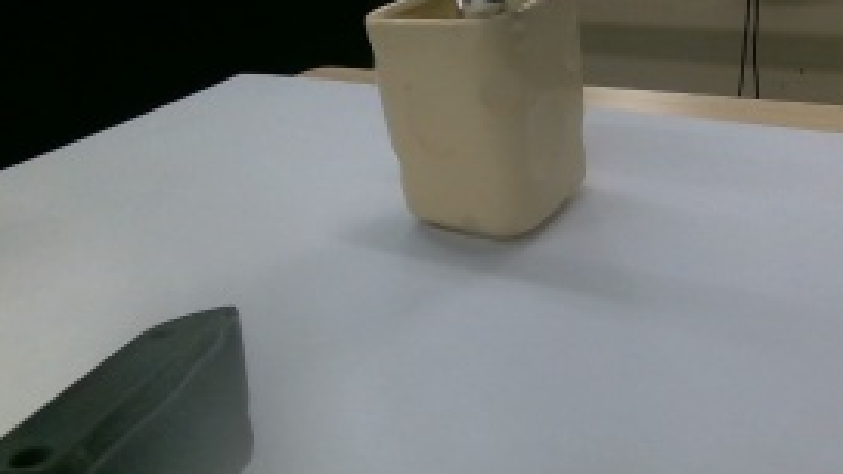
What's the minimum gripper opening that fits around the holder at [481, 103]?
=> It's about 96 millimetres across.
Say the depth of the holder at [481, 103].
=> Depth: 292 millimetres.
